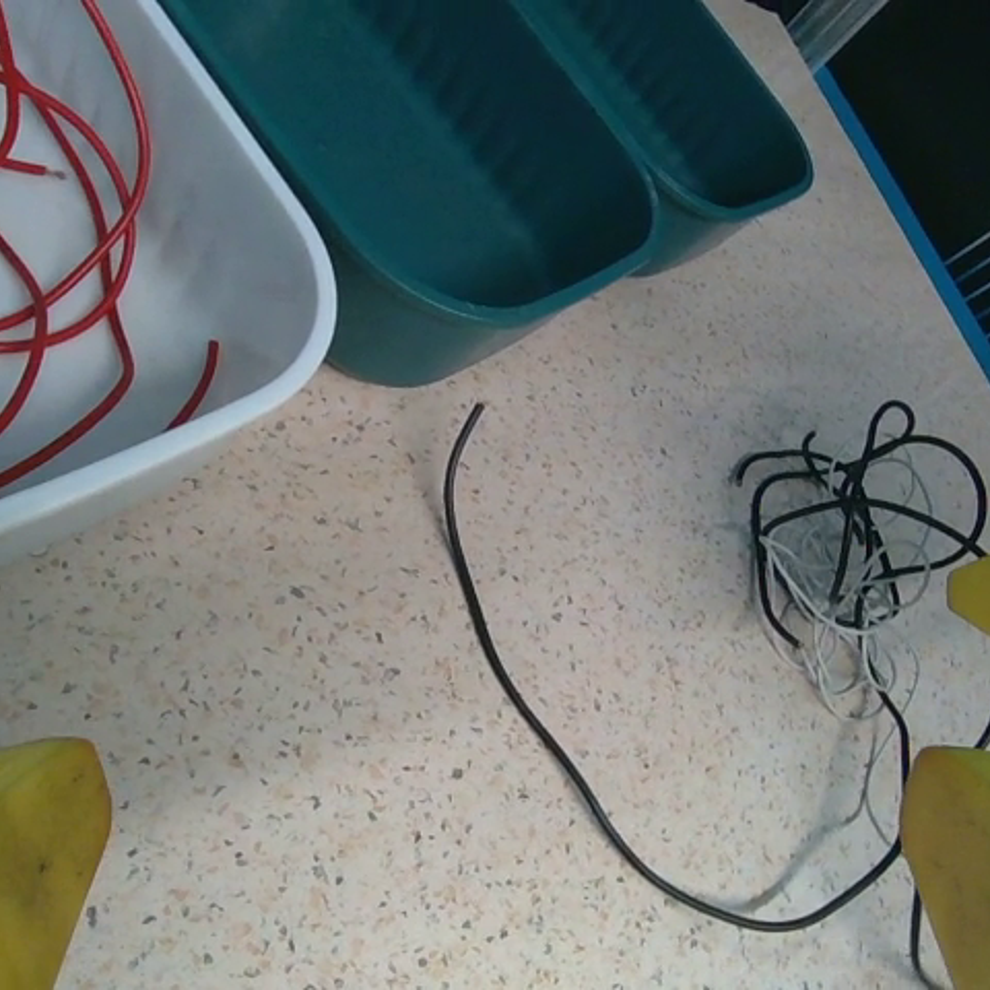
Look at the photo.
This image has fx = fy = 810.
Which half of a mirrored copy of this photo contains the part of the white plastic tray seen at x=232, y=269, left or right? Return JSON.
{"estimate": "right"}
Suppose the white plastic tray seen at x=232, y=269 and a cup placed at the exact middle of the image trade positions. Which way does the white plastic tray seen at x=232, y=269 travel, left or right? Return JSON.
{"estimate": "right"}
